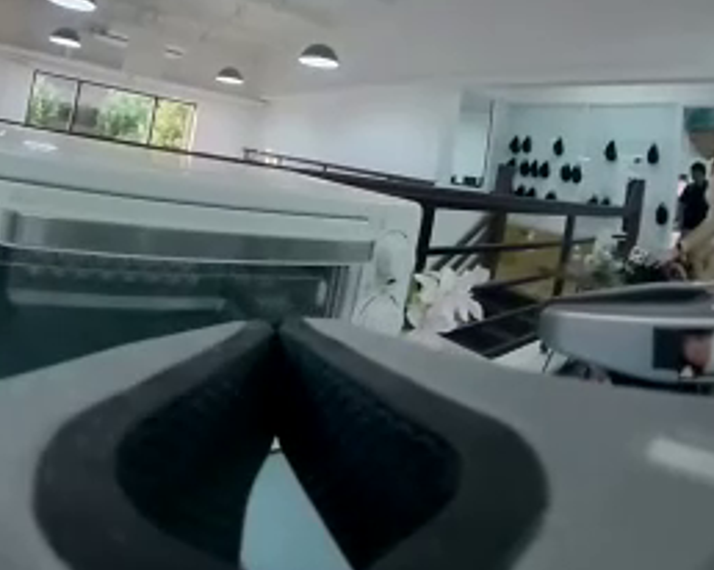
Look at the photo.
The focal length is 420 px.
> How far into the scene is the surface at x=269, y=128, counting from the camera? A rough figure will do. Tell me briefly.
Maybe 5.3 metres.
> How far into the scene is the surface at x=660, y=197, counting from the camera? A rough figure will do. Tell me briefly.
Maybe 4.4 metres.
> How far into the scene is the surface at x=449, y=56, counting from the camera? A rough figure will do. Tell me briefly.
Maybe 4.4 metres.
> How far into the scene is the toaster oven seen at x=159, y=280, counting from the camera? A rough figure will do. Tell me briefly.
Maybe 0.5 metres.
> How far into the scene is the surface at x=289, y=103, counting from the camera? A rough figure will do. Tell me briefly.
Maybe 5.4 metres.
